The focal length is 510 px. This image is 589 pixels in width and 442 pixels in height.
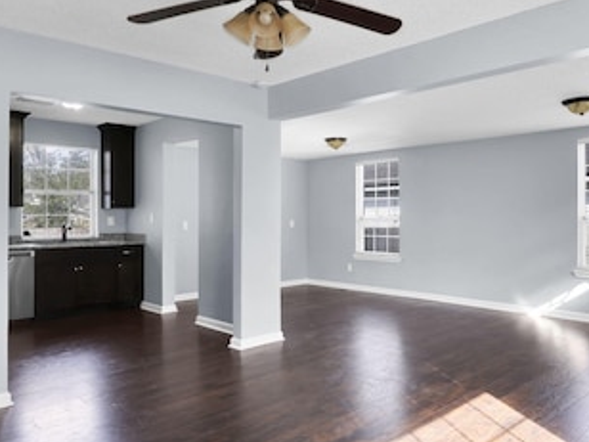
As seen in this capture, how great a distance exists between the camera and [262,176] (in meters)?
5.08

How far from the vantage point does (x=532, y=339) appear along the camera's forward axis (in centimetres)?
510

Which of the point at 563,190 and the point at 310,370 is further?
the point at 563,190

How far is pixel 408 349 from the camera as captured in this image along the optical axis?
4.87 metres

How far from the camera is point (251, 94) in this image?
4.93 m

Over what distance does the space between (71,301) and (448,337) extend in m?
4.59

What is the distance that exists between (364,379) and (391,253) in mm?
4513

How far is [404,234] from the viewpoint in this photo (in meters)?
8.02

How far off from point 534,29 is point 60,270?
594 centimetres

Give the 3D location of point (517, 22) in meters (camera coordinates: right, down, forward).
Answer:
(1.37, -1.21, 2.94)

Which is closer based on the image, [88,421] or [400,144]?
[88,421]

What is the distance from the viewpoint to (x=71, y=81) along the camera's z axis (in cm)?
386

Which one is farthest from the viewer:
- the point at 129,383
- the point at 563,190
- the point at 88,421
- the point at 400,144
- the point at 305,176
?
the point at 305,176

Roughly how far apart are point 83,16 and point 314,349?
3309 millimetres

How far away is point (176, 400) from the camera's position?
3640mm

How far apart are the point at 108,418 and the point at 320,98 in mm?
2864

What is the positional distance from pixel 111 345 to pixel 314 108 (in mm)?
3024

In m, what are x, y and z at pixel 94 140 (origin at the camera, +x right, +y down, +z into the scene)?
(-2.68, -1.12, 7.44)

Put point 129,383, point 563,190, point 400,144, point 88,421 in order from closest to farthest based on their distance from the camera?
1. point 88,421
2. point 129,383
3. point 563,190
4. point 400,144

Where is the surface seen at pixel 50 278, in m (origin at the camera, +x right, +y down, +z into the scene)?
(-2.87, 0.68, 6.62)

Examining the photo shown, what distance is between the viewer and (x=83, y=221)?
7.58 m

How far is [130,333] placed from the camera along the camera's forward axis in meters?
5.76
